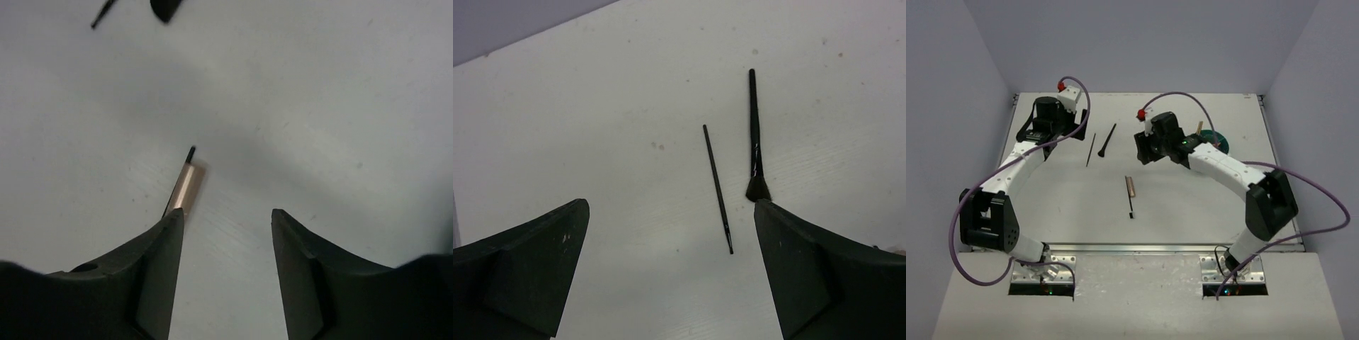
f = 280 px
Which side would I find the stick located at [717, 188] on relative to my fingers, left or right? right
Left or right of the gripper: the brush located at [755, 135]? right
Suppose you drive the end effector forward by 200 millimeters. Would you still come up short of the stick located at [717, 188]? nope
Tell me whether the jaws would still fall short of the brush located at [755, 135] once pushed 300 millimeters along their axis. nope
